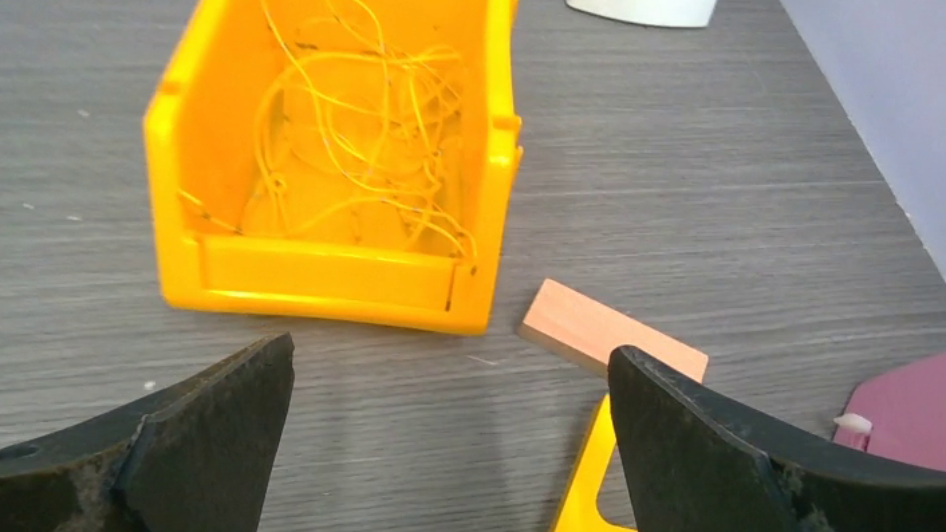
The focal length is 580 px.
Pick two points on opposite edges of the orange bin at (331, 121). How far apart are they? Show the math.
Physical size: about 12.4 cm
Edge pixels: (146, 150), (520, 150)
Size in pixels = 520 - 146 = 374 px
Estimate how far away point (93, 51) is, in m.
0.306
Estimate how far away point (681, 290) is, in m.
0.271
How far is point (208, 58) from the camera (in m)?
0.208
